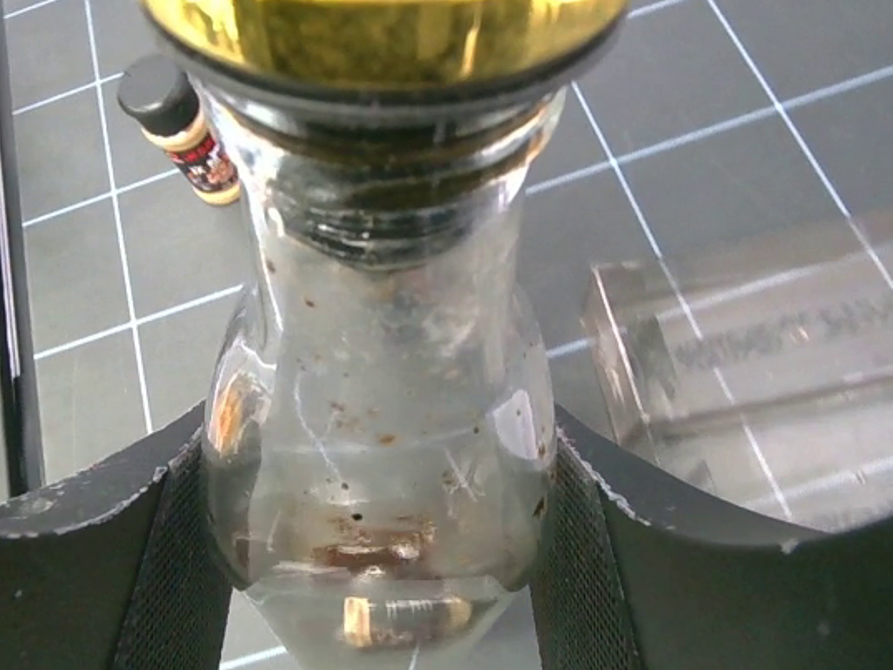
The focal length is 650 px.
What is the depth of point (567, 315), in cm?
38.1
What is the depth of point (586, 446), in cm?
10.2
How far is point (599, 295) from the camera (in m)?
0.32
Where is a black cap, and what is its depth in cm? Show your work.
Location: (157, 97)
Opposite edges: (129, 66), (188, 125)
Size in pixels = sqrt((188 - 129)^2 + (125 - 66)^2) = 83 px
Actual size: about 4.4 cm
Distance from the camera = focal length * actual size / size in pixels = 650 * 4.4 / 83 = 34.5 cm
